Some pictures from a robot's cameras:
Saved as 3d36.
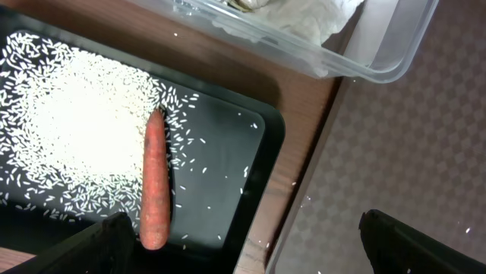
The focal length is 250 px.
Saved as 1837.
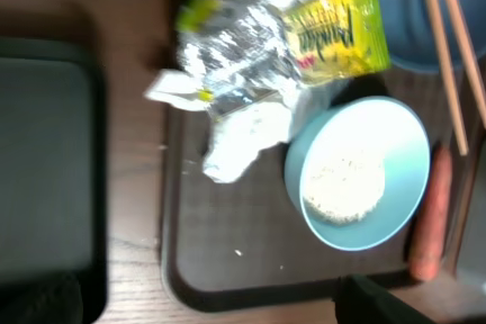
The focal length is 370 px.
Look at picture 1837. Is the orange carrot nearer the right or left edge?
right

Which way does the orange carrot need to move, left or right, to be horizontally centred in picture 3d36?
right

